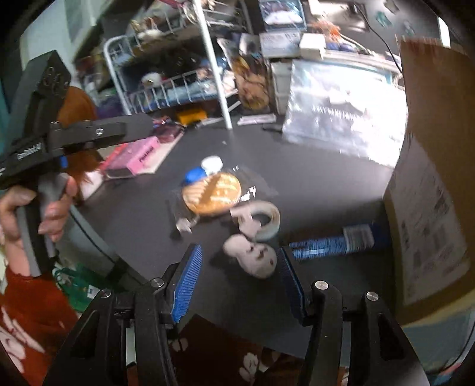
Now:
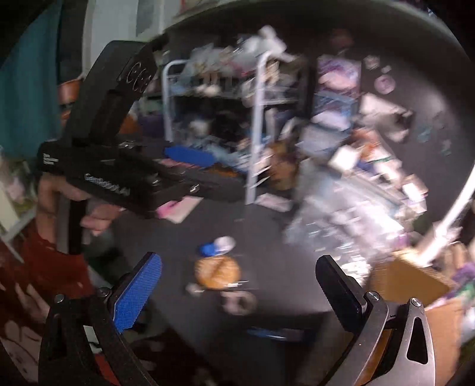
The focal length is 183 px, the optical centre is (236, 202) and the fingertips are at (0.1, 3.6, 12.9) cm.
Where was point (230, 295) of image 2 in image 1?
[243, 213]
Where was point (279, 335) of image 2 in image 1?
[343, 242]
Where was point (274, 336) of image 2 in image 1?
[337, 248]
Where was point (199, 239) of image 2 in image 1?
[182, 174]
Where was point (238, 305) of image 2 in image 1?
[259, 223]
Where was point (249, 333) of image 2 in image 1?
[297, 257]
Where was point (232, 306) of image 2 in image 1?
[251, 226]
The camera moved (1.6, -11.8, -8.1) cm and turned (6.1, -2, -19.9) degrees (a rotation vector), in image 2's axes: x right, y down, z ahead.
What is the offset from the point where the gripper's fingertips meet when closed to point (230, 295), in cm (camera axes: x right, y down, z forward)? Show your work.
In image 1: (243, 213)
Lens distortion: too large to triangulate
Depth by eye: about 26.7 cm
Right of the camera: about -0.9 cm
Down from the camera: about 15.0 cm
Offset = (right, down, depth) - fingertips = (-0.9, 15.0, 26.7) - (0.1, 3.6, 12.9) = (-1.0, 11.4, 13.8) cm
Would closing now pinch that exact spot? no
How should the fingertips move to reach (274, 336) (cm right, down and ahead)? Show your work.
In image 1: (337, 248)
Lens distortion: large, but it has little effect on this depth
Corrected for the turn = (337, 248) rotated by (-6.1, 2, 19.9) degrees = (323, 305)
Disparity in x = 323 - 274 = 49 px
Pixels from centre = 323 - 236 = 87 px
Depth = (focal length * move right - pixels from centre * move ahead) / disparity = (183 * 1.6 - 87 * (-8.1)) / 49 = (292.8 - (-704.7)) / 49 = 997.5 / 49 = 20.4 cm
Right of the camera: about 5.3 cm
Down from the camera: about 18.9 cm
Offset = (right, down, depth) - fingertips = (5.3, 18.9, 20.4) - (0.1, 3.6, 12.9) = (5.2, 15.3, 7.5) cm
Would closing now pinch that exact spot? no
